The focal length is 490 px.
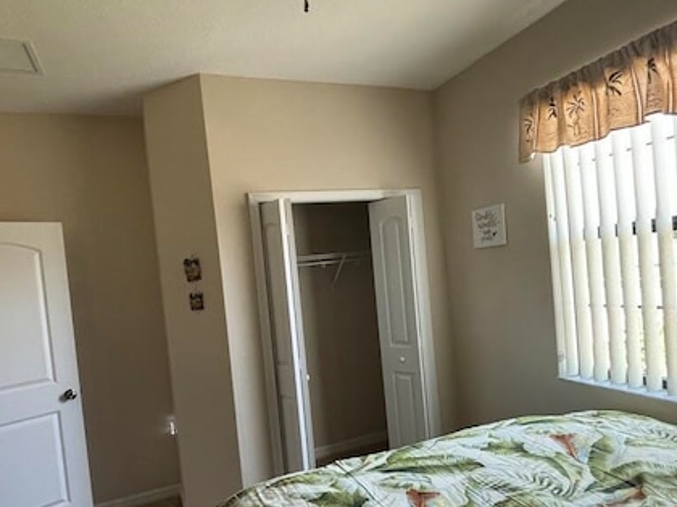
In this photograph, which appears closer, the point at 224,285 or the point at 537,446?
the point at 537,446

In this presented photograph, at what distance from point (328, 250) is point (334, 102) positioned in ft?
3.82

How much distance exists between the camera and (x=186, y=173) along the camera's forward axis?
2881 millimetres

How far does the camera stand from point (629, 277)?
234cm

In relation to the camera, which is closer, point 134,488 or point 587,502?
point 587,502

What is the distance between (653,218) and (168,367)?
2.89 m

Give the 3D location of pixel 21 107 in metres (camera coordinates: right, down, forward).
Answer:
(-1.97, -0.90, 2.94)

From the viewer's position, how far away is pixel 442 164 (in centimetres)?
347

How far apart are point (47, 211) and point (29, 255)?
38 cm

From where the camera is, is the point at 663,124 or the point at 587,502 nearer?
the point at 587,502

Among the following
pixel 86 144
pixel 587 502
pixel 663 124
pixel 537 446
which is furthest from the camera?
pixel 86 144

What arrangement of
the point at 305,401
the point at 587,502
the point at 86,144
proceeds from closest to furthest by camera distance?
the point at 587,502 < the point at 305,401 < the point at 86,144

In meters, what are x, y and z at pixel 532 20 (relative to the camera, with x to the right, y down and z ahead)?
(0.98, -1.19, 2.72)

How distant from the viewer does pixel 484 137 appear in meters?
3.13

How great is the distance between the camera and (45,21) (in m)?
2.10

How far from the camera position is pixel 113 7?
207 cm

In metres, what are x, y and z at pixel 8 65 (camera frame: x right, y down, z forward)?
(-1.67, -0.95, 2.42)

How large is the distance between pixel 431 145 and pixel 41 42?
7.86ft

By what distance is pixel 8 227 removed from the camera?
9.02 feet

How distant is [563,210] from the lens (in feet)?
8.72

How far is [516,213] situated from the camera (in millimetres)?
2922

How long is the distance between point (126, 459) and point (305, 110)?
261 cm

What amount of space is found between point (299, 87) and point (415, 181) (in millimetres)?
990
